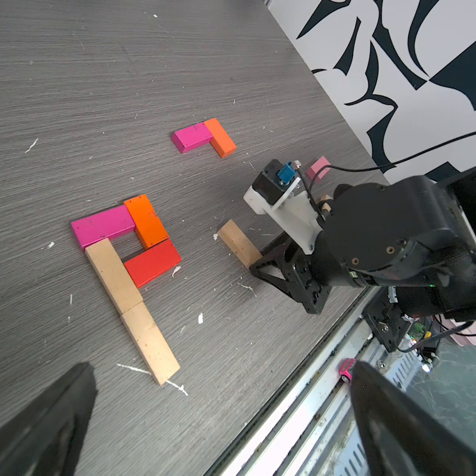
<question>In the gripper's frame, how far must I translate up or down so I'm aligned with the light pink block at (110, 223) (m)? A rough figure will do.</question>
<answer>0.04 m down.</answer>
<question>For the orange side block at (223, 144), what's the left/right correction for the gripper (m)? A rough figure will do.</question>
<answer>0.01 m to the right.</answer>
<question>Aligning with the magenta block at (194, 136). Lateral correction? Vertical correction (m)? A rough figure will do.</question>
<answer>0.03 m to the left, 0.02 m up.</answer>
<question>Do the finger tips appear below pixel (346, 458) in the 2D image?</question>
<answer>Nope.</answer>
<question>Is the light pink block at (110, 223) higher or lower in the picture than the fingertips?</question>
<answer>Higher.</answer>
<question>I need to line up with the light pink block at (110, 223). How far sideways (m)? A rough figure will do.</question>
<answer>0.12 m to the left.</answer>
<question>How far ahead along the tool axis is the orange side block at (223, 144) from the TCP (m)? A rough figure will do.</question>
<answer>0.37 m.</answer>
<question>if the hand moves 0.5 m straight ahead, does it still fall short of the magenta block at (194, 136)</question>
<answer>Nope.</answer>
